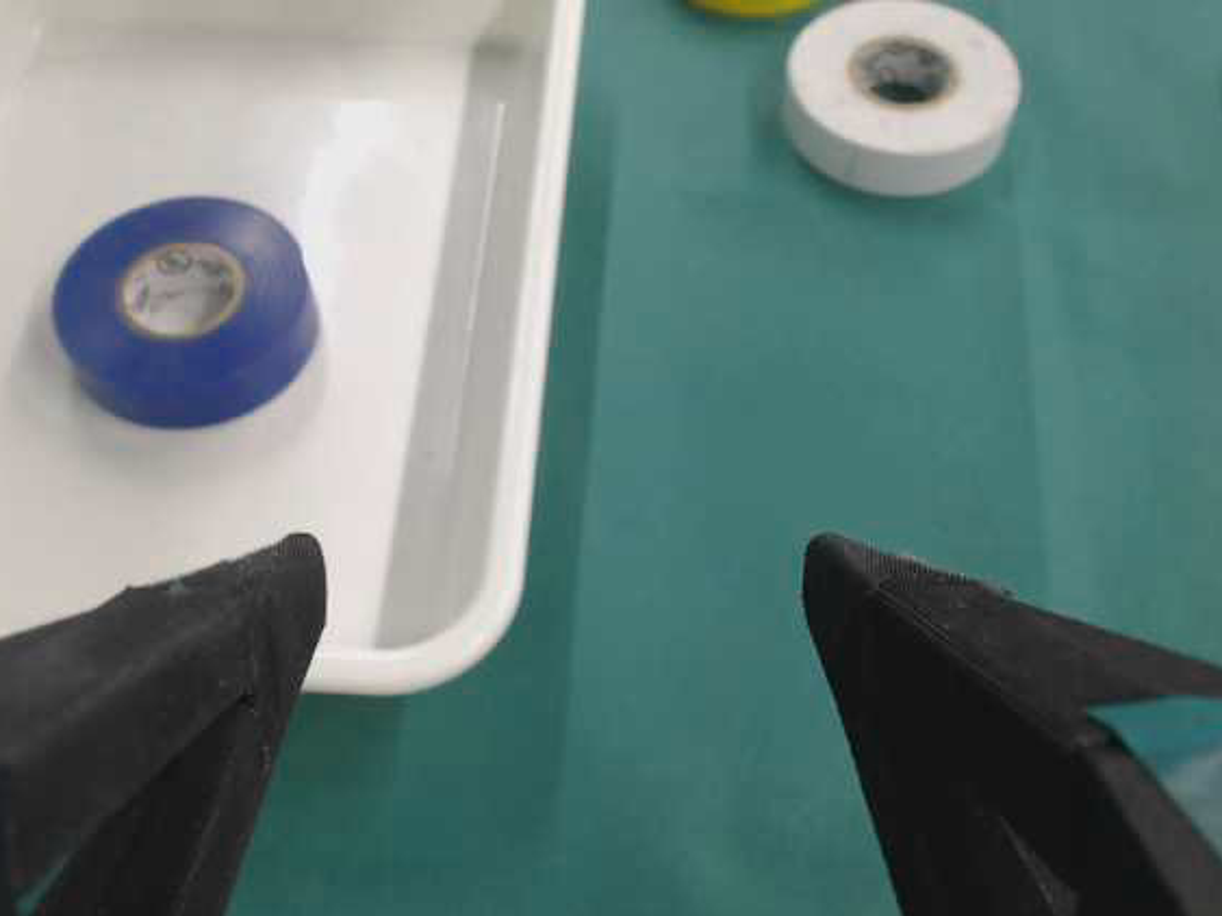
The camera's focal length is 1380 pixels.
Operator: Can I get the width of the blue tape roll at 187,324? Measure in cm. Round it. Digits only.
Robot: 7
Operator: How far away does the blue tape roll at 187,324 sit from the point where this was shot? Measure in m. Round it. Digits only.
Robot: 0.41
